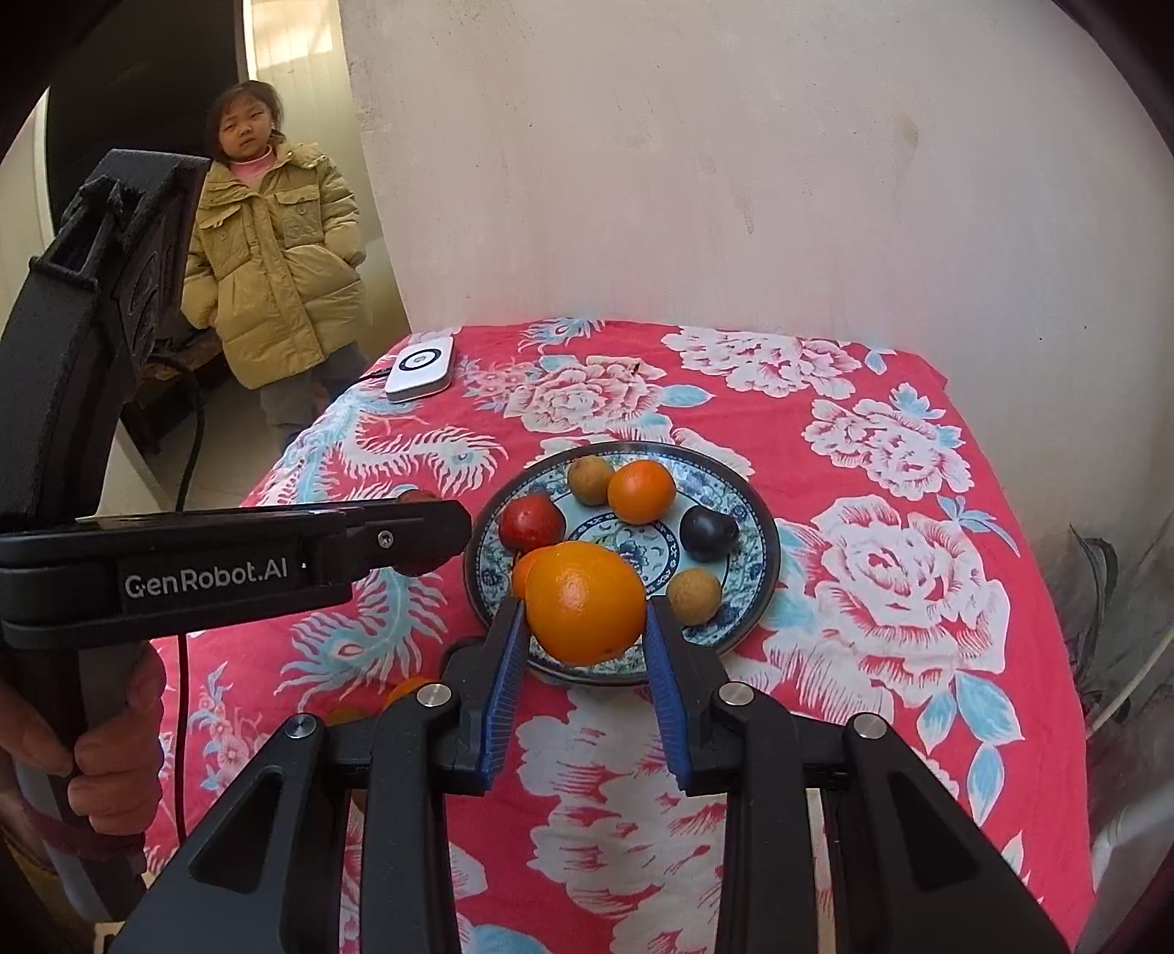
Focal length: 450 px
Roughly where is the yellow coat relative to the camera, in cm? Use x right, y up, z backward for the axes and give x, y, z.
(-60.0, 45.4, -61.8)
